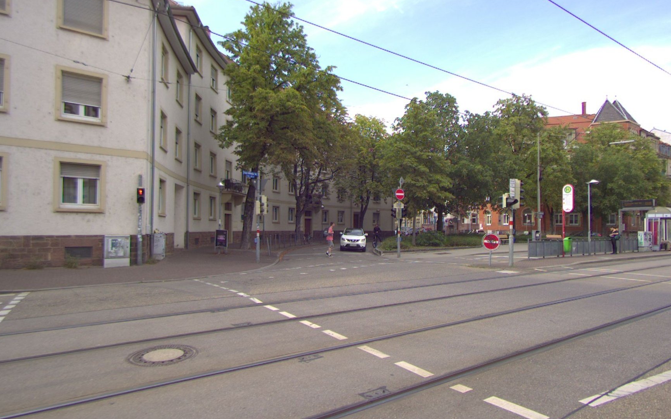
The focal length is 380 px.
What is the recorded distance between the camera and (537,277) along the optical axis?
1140 centimetres

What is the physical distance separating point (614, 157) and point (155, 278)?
4810 cm

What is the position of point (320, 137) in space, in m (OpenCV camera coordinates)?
(-0.99, -4.41, 24.61)

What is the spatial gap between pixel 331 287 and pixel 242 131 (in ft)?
43.0

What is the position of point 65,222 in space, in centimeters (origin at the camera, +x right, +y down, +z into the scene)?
(-925, 43, 1302)

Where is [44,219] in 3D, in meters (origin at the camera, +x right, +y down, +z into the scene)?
(-9.72, 0.30, 12.68)

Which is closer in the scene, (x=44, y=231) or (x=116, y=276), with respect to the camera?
(x=116, y=276)

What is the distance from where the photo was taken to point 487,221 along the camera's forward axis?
6704 centimetres

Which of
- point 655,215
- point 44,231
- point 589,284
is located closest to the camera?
point 589,284

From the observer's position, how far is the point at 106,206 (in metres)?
13.7

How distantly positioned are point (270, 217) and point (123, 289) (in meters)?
29.6

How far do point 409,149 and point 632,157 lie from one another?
39.6m

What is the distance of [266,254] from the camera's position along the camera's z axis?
20.6 m

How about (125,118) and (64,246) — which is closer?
(64,246)

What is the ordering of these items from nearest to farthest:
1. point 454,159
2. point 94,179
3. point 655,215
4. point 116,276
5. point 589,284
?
point 589,284 < point 116,276 < point 94,179 < point 655,215 < point 454,159

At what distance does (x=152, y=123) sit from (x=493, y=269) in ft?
48.4

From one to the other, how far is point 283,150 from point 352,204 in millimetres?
31632

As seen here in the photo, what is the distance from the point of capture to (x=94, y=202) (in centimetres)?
1370

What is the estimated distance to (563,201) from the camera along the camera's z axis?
20.0 metres

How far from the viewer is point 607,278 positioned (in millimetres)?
11315

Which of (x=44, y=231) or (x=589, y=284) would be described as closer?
(x=589, y=284)

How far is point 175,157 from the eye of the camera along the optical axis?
2061 cm

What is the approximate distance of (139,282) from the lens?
36.2 ft
